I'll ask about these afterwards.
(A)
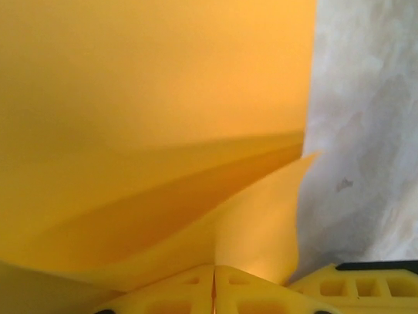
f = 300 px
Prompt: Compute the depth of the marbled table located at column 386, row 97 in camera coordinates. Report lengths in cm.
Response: 13.4cm

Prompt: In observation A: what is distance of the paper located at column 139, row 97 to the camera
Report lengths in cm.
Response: 6.3cm

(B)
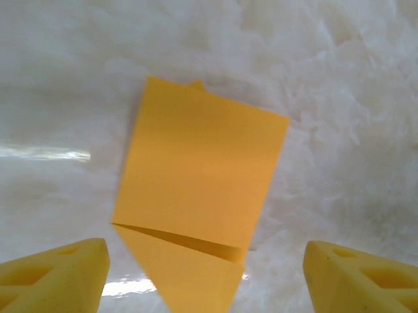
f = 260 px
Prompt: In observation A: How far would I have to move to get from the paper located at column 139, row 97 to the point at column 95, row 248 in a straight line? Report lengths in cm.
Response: 3.4cm

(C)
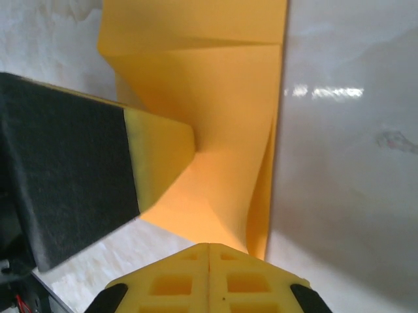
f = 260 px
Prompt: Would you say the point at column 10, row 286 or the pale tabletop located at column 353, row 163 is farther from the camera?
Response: the point at column 10, row 286

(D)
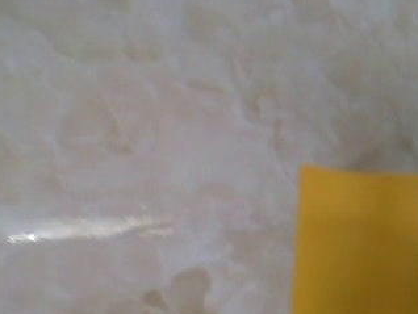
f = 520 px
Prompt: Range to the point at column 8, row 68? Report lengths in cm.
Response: 19.9cm

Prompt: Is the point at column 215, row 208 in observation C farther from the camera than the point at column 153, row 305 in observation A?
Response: yes

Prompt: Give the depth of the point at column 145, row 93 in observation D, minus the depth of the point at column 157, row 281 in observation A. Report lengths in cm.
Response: 16.3cm

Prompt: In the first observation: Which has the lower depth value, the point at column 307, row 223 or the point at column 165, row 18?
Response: the point at column 165, row 18

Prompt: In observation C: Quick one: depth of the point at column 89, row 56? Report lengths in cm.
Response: 14.8cm

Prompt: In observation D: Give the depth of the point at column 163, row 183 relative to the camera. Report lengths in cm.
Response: 24.4cm

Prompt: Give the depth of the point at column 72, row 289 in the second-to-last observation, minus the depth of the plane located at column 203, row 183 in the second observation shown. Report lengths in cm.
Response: 8.6cm

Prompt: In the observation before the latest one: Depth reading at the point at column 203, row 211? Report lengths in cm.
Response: 12.1cm

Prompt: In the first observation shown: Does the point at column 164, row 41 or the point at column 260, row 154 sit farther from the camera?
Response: the point at column 260, row 154

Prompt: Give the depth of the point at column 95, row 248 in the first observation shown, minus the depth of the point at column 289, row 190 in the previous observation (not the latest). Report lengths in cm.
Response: -2.8cm

